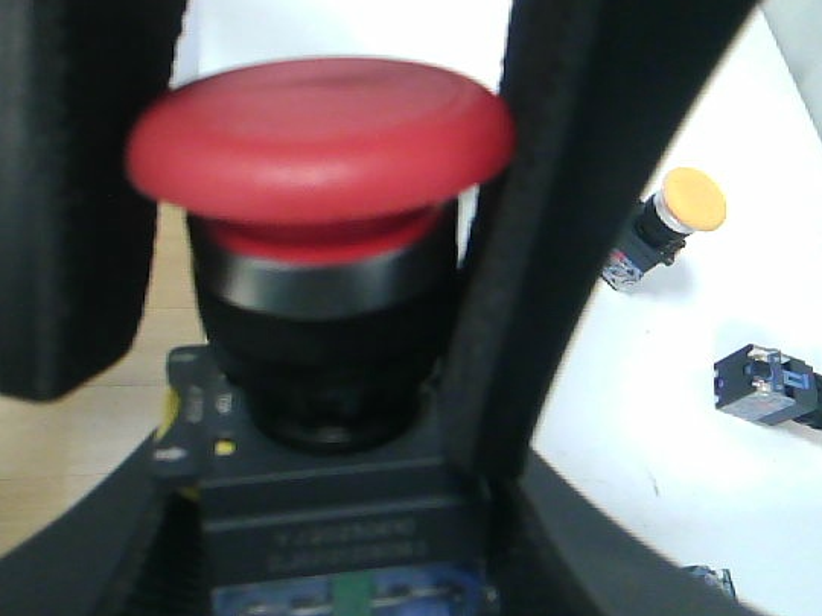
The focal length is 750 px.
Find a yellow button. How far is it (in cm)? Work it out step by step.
Position in the image: (693, 196)
Endpoints: (668, 173), (719, 225)
Size in the image = sqrt((719 - 668)^2 + (225 - 173)^2) = 73 px
True size ≈ 3.7 cm
Depth = focal length * true size / size in the image = 750 * 3.7 / 73 = 38.0 cm
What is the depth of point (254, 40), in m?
0.44
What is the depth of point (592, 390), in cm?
41.6
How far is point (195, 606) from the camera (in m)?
0.10
